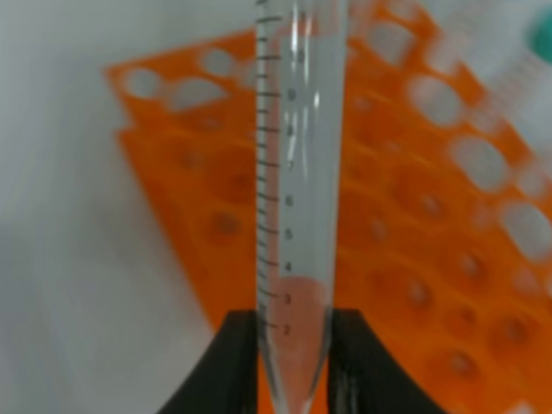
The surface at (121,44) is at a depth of 30.0 cm.
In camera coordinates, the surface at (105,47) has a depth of 29.8 cm.
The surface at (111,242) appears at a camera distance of 26.0 cm.
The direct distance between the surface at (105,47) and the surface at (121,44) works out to 0.8 cm.
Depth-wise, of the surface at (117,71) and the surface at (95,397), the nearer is the surface at (95,397).
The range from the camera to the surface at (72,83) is 28.6 cm.
